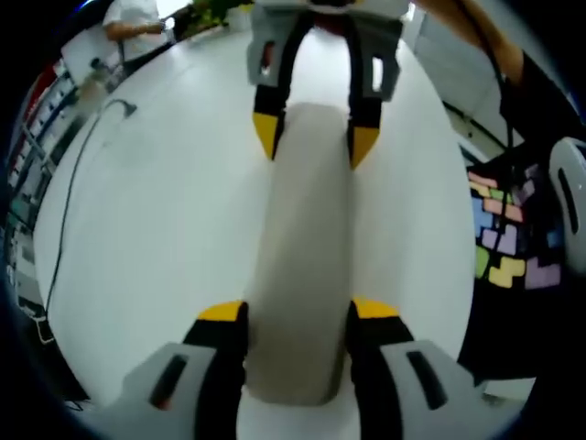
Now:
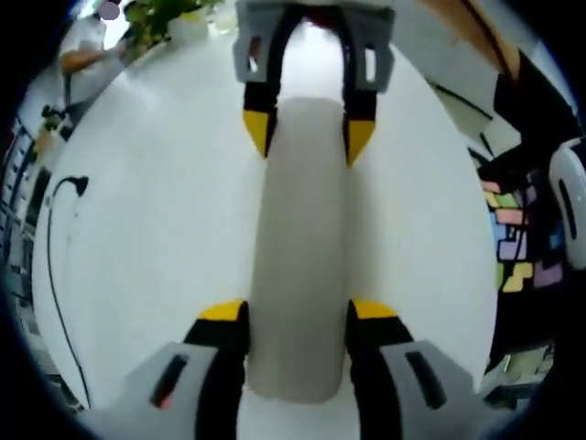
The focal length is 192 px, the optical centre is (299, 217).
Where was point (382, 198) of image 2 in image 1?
hidden
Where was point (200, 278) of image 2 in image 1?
[197, 158]
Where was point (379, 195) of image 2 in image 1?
hidden
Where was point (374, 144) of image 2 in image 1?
hidden
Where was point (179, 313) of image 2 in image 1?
[170, 180]
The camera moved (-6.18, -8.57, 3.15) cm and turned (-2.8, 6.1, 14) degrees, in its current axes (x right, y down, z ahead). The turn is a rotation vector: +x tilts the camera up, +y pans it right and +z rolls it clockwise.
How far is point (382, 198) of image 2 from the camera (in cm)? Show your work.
Same point in image 1: hidden, so can't triangulate
Depth ≈ 14.9 cm
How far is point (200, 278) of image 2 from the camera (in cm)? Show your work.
Same point in image 1: (197, 158)
Lens distortion: too large to triangulate
Depth ≈ 12.6 cm
